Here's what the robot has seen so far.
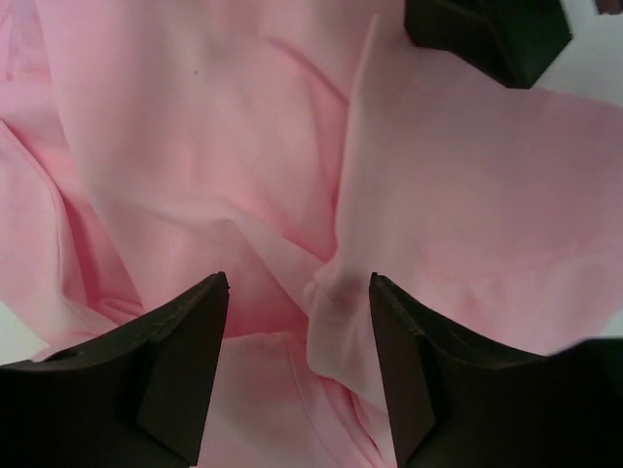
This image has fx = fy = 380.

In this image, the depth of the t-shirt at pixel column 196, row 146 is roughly 187 millimeters.
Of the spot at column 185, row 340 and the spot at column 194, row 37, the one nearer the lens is the spot at column 185, row 340.
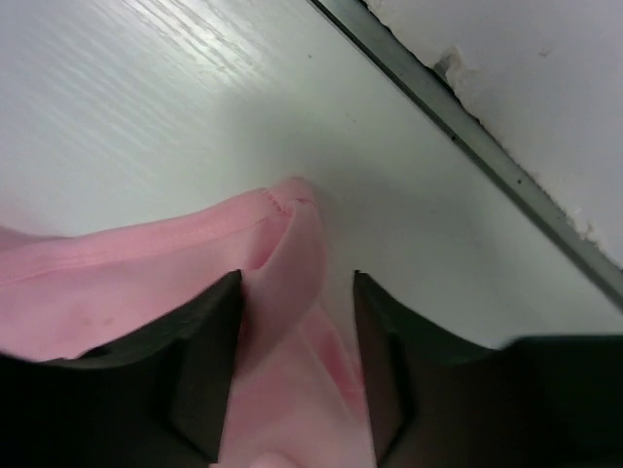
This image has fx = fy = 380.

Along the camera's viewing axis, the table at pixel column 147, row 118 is 142 millimeters out.
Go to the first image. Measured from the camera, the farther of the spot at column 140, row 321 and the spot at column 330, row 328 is the spot at column 330, row 328.
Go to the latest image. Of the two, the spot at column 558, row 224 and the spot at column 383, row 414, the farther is the spot at column 558, row 224.
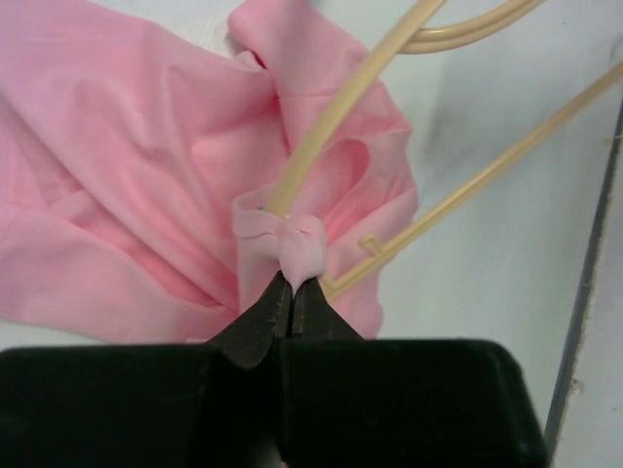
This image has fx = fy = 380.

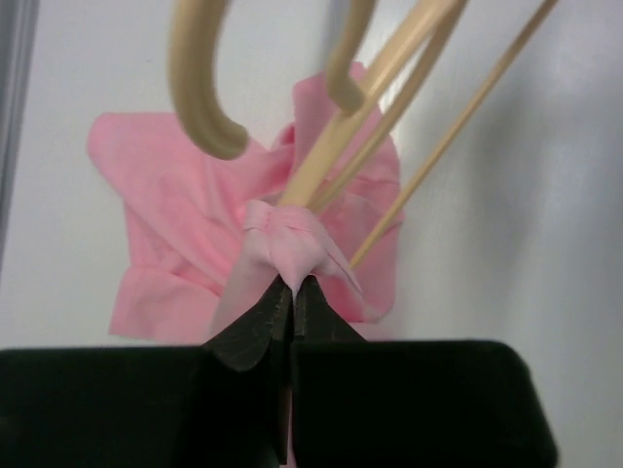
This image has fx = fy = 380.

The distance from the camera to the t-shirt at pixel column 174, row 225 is 382 millimeters.
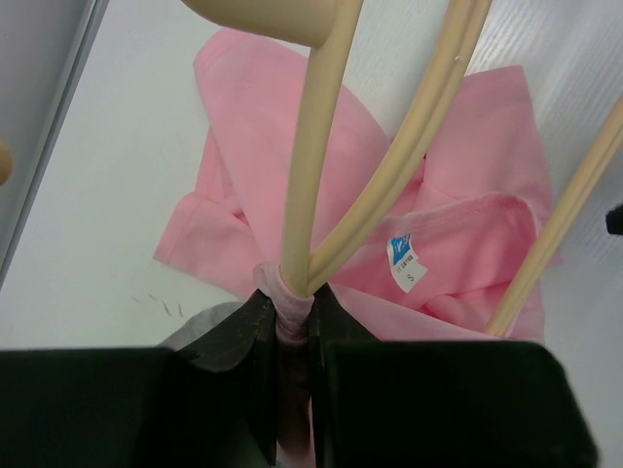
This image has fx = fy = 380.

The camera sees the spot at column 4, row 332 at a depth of 479 millimeters.
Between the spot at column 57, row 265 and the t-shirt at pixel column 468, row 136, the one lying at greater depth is the spot at column 57, row 265.
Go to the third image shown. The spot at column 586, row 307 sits 393 millimeters from the camera.
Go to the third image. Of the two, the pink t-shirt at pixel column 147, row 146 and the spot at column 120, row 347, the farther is the pink t-shirt at pixel column 147, row 146.
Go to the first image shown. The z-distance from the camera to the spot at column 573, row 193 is 191 millimeters.
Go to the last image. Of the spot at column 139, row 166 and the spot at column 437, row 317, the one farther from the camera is the spot at column 139, row 166.
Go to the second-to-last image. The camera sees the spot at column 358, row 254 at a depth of 348 millimeters.
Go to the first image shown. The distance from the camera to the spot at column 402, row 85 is 185 millimeters.
